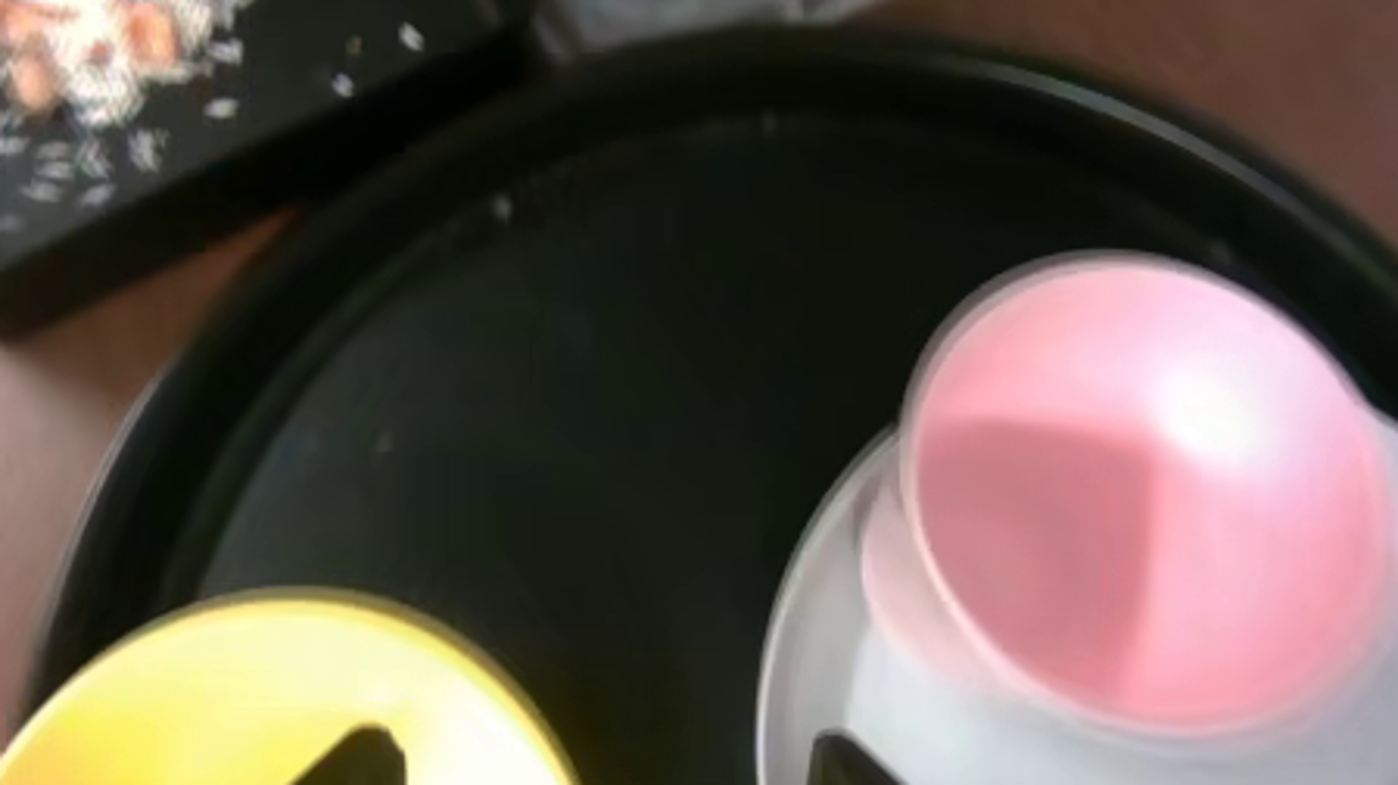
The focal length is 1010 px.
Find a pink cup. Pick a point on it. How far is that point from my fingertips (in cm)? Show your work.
Where the fingertips would meet: pixel (592, 782), depth: about 9.5 cm
Pink cup: pixel (1215, 465), depth: about 17.4 cm
Ahead = object depth - fingertip depth = 17.4 - 9.5 = 7.9 cm
Right of the fingertips: about 10.8 cm
Down from the fingertips: about -2.5 cm
Total distance = sqrt(ahead^2 + right^2 + down^2) = sqrt(7.9^2 + 10.8^2 + (-2.5)^2) = 13.6 cm
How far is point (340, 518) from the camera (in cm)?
26.3
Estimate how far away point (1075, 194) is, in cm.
28.4
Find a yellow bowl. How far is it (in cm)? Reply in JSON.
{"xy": [200, 714], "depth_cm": 21.8}
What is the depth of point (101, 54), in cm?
28.8
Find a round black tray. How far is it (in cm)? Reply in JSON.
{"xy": [518, 409], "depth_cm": 27.1}
